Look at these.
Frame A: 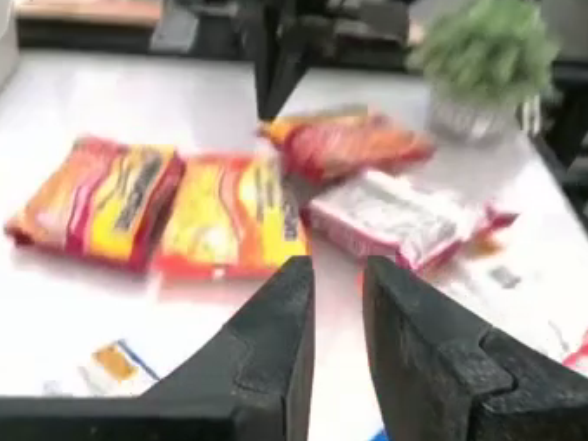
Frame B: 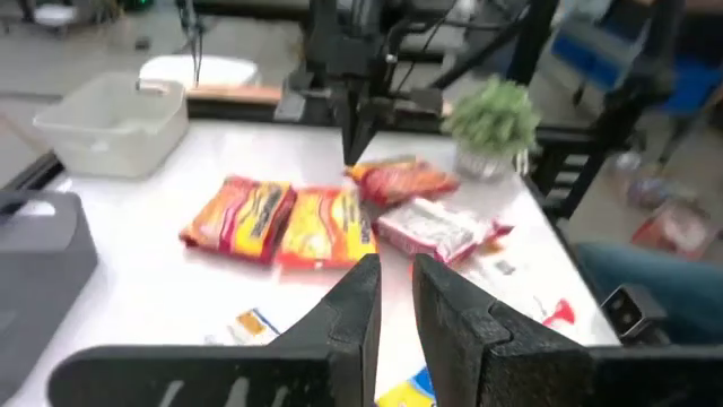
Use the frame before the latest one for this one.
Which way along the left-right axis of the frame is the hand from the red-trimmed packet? Right.
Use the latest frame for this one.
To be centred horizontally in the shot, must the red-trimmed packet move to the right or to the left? Right.
